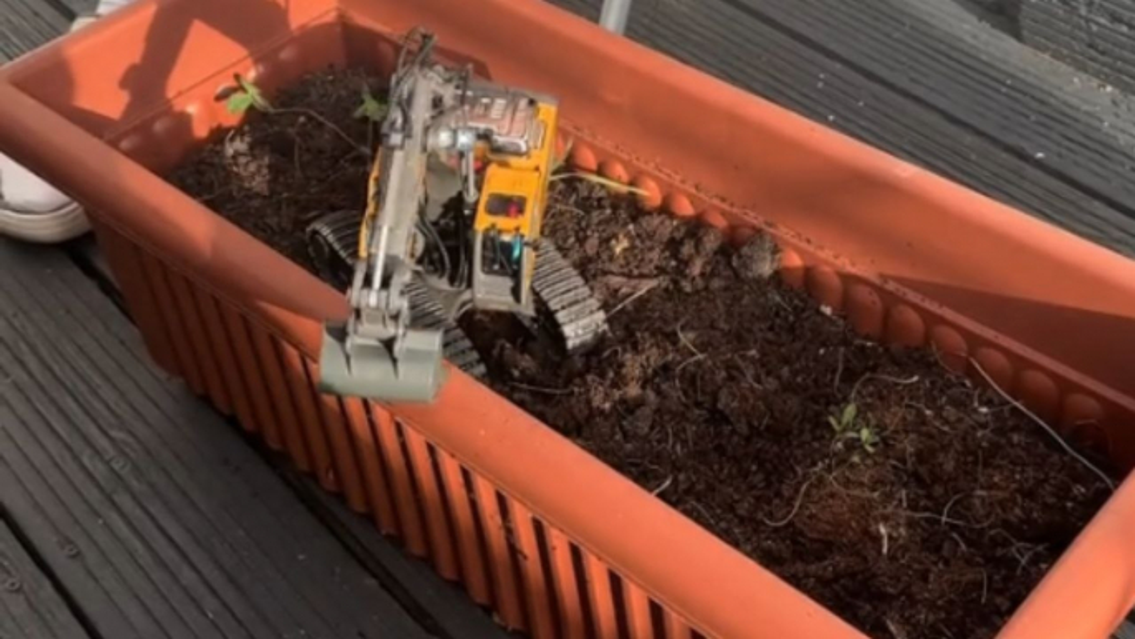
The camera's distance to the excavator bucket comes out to 1.2 metres.
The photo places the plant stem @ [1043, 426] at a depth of 1.4 metres.
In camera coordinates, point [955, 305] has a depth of 1.4 metres.
